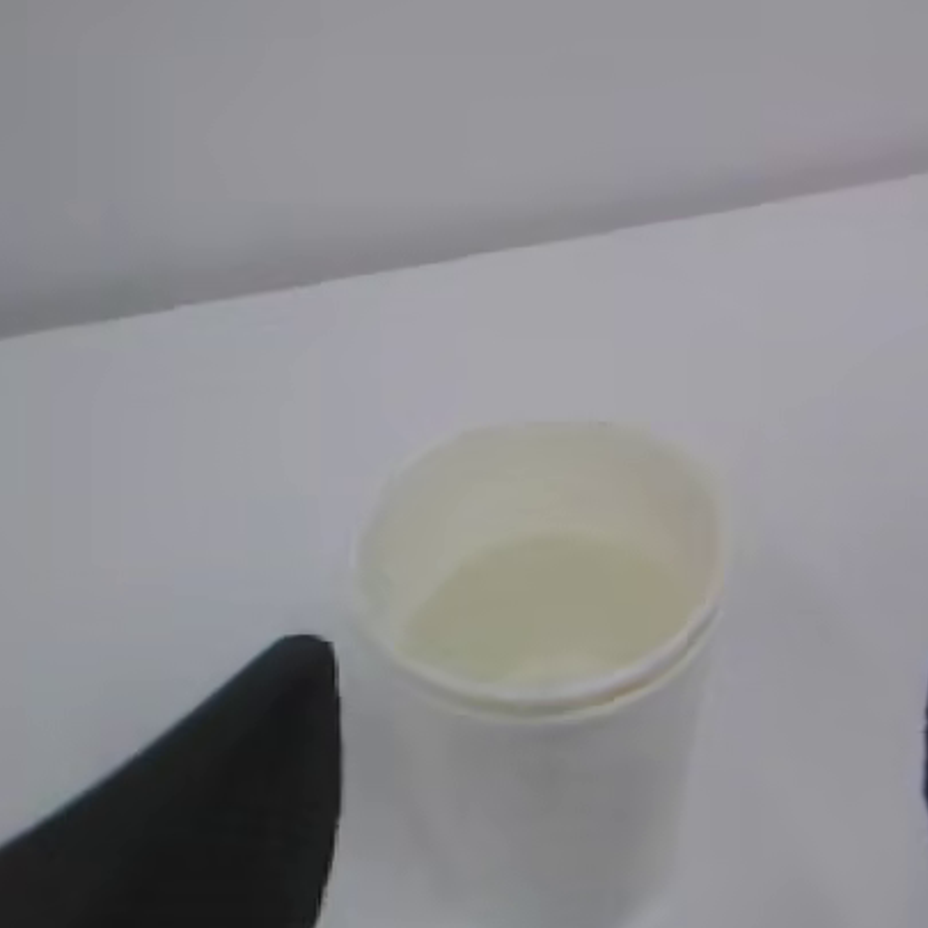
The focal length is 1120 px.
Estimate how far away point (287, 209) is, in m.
0.46
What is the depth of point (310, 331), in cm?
41.6
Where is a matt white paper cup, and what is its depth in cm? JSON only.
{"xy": [509, 837], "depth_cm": 19.9}
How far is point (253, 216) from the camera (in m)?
0.45
